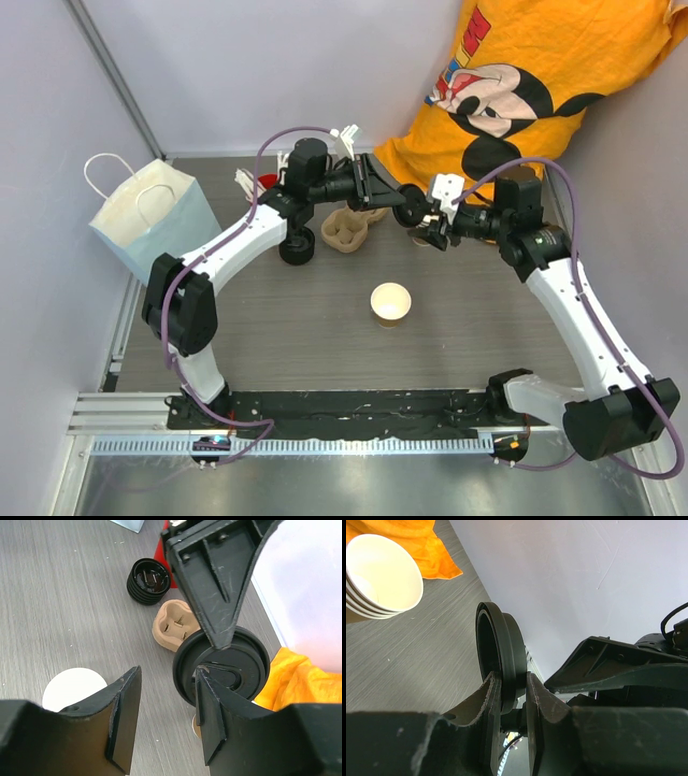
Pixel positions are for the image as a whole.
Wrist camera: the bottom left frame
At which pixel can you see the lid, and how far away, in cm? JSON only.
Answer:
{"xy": [222, 667], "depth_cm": 20.0}

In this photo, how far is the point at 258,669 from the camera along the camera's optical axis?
0.201 meters

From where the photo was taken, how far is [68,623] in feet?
1.390

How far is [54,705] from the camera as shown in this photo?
28.9 cm

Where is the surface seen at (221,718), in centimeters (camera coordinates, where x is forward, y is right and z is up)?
(7.4, 1.8, -2.5)

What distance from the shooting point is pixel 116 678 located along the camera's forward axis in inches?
16.39

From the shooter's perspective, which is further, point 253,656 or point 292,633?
point 292,633

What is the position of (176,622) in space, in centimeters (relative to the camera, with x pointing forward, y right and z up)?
(47.8, 1.0, 5.7)

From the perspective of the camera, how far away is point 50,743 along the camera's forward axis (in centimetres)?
4.4

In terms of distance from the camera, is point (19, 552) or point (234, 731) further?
point (19, 552)

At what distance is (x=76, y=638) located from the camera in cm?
41.8

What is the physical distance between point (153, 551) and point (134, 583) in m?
0.185

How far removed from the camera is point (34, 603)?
0.416 m

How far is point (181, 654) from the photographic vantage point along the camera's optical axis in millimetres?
199

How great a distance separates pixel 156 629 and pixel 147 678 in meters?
0.105

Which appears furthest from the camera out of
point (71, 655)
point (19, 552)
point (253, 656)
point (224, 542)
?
point (19, 552)

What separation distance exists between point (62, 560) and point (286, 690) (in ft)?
1.903

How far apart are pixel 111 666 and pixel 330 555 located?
551mm
